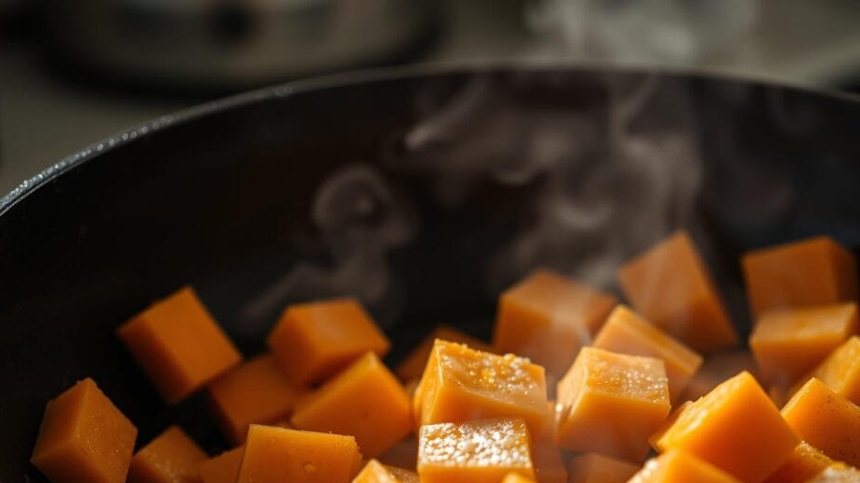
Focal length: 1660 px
does the camera sit more than 80 cm from the caramelized sweet potato cube located at 733,431

No.

Is the surface at 722,445 located more distant from the camera compared to the surface at 102,281?

No.

I'd like the distance from the camera to the surface at 276,390. Answer in cm. Reply in plain English.

The surface at 276,390 lies at roughly 41.5 cm from the camera.

Find the depth of the surface at 639,189. Answer in cm. Reply in plain English.

In this image, the depth of the surface at 639,189 is roughly 46.3 cm.

